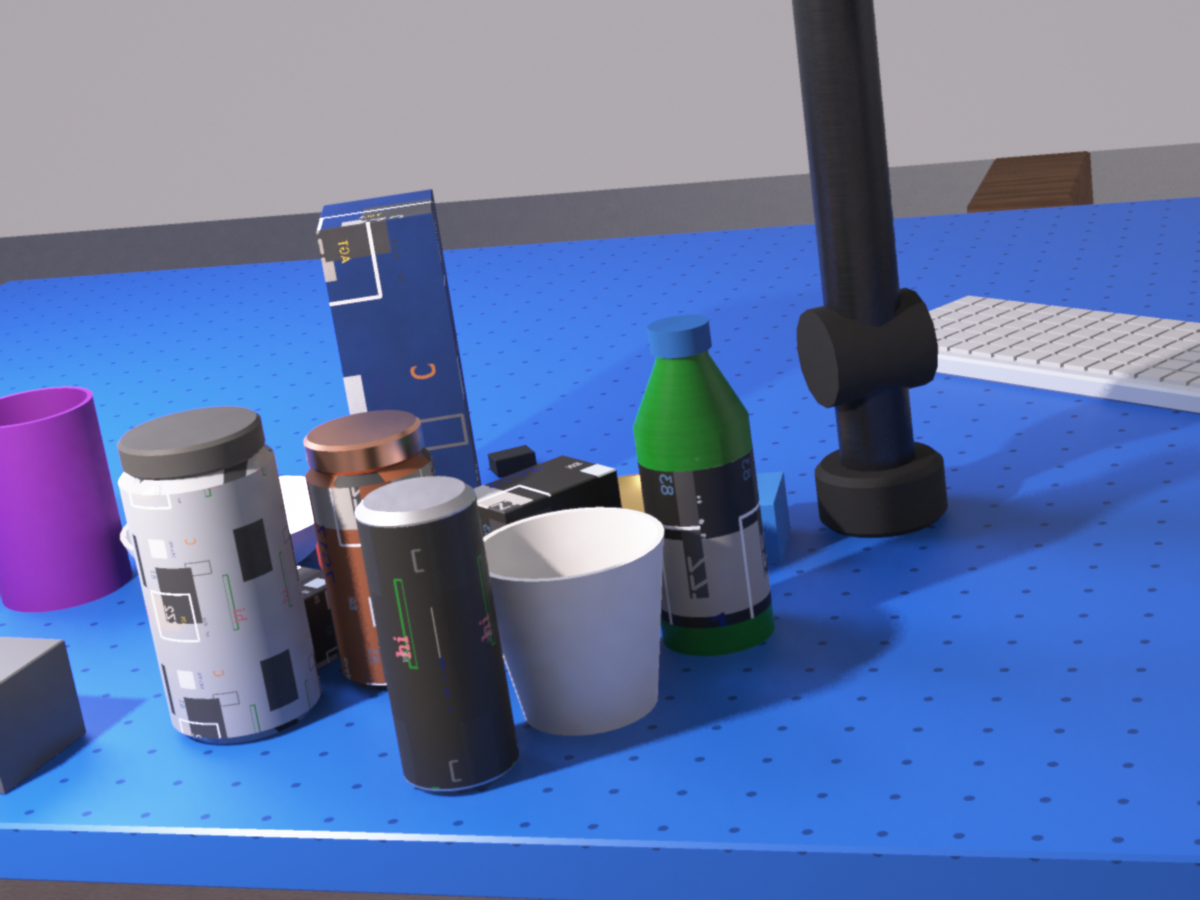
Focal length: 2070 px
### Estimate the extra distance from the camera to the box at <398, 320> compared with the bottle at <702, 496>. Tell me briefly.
It's 0.195 m farther away.

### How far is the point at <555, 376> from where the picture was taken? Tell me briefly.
The point at <555, 376> sits about 1.543 m away.

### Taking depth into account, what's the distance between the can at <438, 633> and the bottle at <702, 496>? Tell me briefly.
The distance is about 0.168 m.

